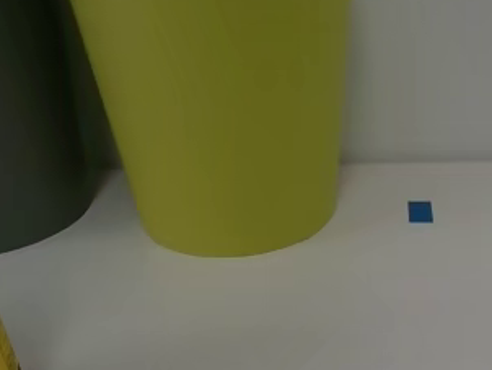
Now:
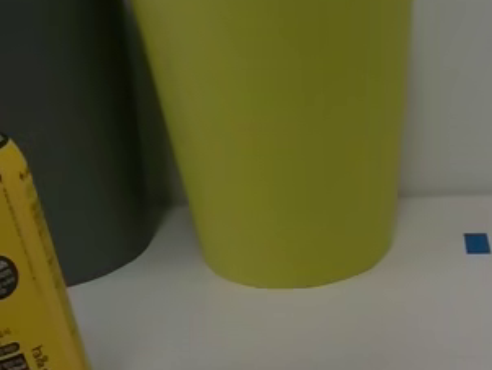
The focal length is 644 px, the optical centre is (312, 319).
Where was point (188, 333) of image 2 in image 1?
[120, 303]
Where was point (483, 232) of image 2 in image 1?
[427, 200]
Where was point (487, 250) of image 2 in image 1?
[431, 219]
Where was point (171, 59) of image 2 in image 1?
[96, 16]
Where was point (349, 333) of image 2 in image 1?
[284, 303]
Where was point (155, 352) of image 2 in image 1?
[85, 323]
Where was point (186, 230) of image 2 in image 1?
[125, 195]
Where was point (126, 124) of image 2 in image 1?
[56, 84]
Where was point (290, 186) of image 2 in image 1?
[225, 152]
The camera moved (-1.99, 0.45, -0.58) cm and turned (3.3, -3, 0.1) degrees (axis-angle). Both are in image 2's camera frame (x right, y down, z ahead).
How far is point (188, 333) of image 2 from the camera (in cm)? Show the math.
In image 1: (120, 303)
Lens distortion: small
Without the rotation = (120, 303) rotated by (-3.3, 3, -0.1) degrees = (156, 340)
Parallax in x = 156 - 188 = -32 px
Pixels from centre = 156 - 312 = -156 px
Depth = (focal length * move right - pixels from centre * move ahead) / parallax = (644 * (-1.99) - (-156) * (-0.58)) / (-32) = (-1281.56 - 90.48) / (-32) = -1372.04 / (-32) = 42.9 cm
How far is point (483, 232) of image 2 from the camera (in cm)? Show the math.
In image 1: (427, 200)
Lens distortion: small
Without the rotation = (427, 200) rotated by (-3.3, 3, -0.1) degrees = (461, 237)
Parallax in x = 461 - 483 = -22 px
Pixels from centre = 461 - 312 = 149 px
Depth = (focal length * move right - pixels from centre * move ahead) / parallax = (644 * (-1.99) - 149 * (-0.58)) / (-22) = (-1281.56 - (-86.42)) / (-22) = -1195.14 / (-22) = 54.3 cm
